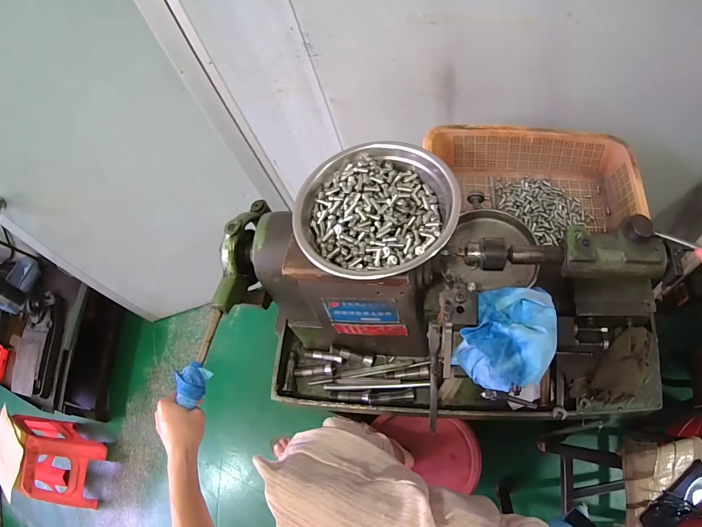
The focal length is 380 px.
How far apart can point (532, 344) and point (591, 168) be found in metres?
0.49

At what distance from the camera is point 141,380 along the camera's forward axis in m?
1.62

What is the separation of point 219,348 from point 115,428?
77.0cm

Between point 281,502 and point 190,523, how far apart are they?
0.11m

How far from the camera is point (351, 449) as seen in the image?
46.2 cm

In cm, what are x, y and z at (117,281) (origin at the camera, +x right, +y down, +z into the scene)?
(-92.6, 5.4, 130.6)

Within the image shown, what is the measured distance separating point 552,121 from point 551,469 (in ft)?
3.57

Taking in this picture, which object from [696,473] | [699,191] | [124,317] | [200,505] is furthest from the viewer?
[124,317]

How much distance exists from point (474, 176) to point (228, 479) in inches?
54.70

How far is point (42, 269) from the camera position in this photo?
179.5 centimetres

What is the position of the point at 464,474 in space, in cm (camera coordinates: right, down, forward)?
(26.1, 50.1, 78.3)

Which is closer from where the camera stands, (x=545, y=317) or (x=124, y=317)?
(x=545, y=317)

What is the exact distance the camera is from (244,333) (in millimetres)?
1546

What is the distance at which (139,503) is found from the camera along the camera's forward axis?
1.30 m

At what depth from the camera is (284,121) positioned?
0.85m

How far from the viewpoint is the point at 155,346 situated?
166.5 centimetres

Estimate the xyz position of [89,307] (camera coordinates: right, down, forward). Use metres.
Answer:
(-1.363, 0.197, 1.632)

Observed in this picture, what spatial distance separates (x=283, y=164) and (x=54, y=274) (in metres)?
1.82

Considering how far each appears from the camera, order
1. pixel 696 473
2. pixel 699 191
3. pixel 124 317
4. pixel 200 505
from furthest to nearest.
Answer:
pixel 124 317, pixel 699 191, pixel 696 473, pixel 200 505

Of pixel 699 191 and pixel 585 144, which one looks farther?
pixel 699 191

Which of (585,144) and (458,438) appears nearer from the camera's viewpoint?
(585,144)

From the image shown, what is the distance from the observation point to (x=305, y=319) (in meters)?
0.59

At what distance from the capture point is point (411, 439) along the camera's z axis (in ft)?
2.88
